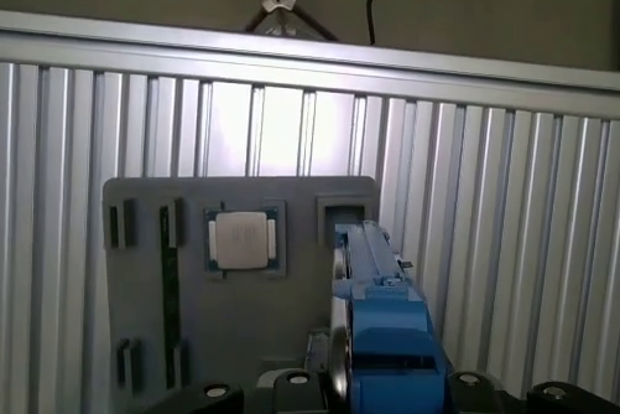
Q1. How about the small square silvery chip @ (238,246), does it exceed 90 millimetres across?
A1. No.

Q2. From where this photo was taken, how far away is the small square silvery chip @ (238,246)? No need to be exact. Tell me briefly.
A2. The small square silvery chip @ (238,246) is at a depth of 360 millimetres.

